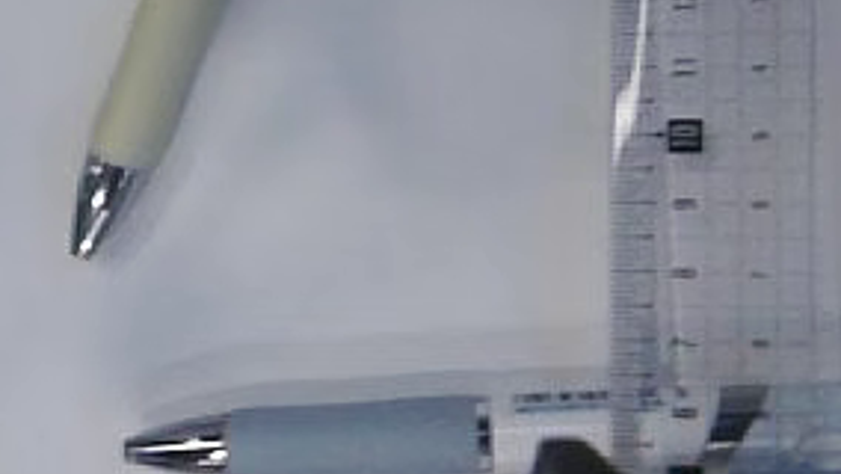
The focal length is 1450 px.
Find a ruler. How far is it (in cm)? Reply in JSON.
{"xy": [712, 7], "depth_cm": 21.8}
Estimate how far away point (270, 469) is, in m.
0.221
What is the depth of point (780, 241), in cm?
21.8
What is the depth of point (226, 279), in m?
0.229
